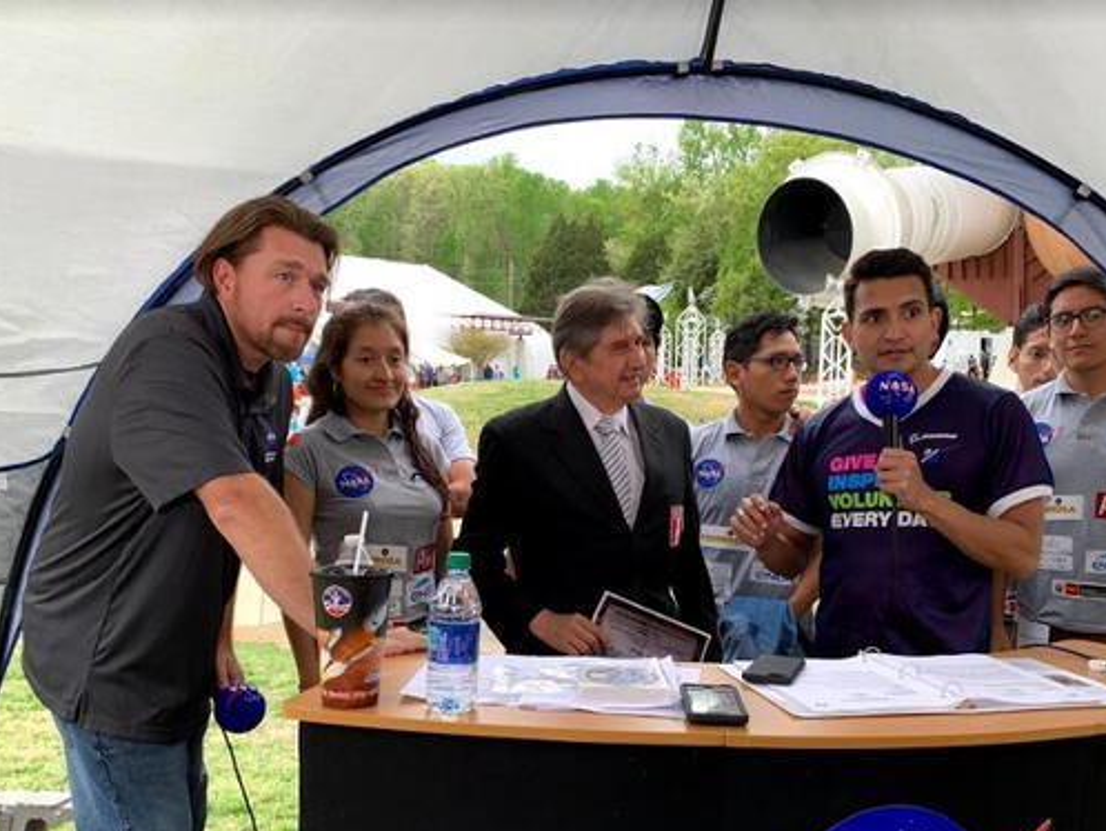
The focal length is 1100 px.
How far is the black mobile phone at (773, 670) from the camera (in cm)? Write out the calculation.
Edges: (743, 670), (802, 671)
Actual size across the view ≈ 11.9 cm
Size in the image = √((802 - 743)² + (671 - 670)²) = 59 px
Depth = focal length × actual size / size in the image = 1100 × 11.9 / 59 = 221.9 cm
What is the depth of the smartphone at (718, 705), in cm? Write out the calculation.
Edges: (680, 703), (745, 706)
Actual size across the view ≈ 11.4 cm
Size in the image = √((745 - 680)² + (706 - 703)²) = 65 px
Depth = focal length × actual size / size in the image = 1100 × 11.4 / 65 = 192.9 cm
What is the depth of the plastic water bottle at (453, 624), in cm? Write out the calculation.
Edges: (460, 551), (448, 716)
Actual size across the view ≈ 28.1 cm
Size in the image = √((460 - 448)² + (716 - 551)²) = 165 px
Depth = focal length × actual size / size in the image = 1100 × 28.1 / 165 = 187.3 cm
